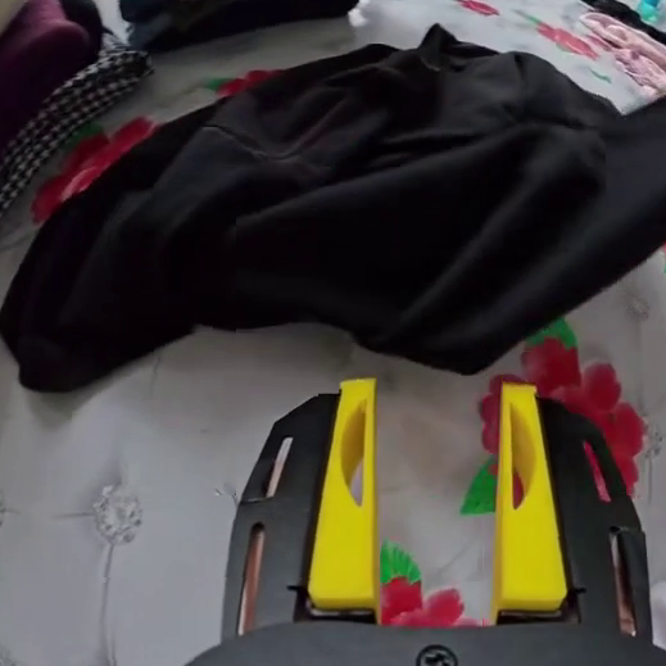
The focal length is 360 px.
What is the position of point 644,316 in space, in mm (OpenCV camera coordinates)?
(245, -22, 215)

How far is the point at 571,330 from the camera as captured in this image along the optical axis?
8.28 inches

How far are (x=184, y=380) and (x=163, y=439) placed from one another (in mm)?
34

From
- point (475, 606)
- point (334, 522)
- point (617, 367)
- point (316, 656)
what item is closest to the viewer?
point (316, 656)

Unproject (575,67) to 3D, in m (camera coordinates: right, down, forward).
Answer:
(0.325, -0.432, 0.390)

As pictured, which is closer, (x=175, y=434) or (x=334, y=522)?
(x=334, y=522)

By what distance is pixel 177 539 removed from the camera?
167 millimetres

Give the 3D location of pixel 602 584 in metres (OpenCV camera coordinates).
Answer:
(0.048, 0.048, 0.044)

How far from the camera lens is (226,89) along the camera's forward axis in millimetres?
304

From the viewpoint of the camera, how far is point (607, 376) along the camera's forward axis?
0.646 ft

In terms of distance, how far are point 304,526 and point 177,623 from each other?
155mm

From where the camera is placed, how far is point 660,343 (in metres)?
0.206

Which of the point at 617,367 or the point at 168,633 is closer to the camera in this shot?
the point at 168,633

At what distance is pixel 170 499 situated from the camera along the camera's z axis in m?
0.175

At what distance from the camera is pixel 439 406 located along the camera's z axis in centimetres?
19.2

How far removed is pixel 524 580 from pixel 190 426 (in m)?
0.179

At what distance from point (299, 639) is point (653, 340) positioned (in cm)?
30.8

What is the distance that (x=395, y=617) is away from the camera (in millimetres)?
148

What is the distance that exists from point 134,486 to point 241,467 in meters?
0.065

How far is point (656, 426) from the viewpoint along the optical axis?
17.9cm

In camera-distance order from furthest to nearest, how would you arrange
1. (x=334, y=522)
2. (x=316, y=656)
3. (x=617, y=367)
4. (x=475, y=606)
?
1. (x=617, y=367)
2. (x=475, y=606)
3. (x=334, y=522)
4. (x=316, y=656)

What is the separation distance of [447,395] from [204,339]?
0.143 m
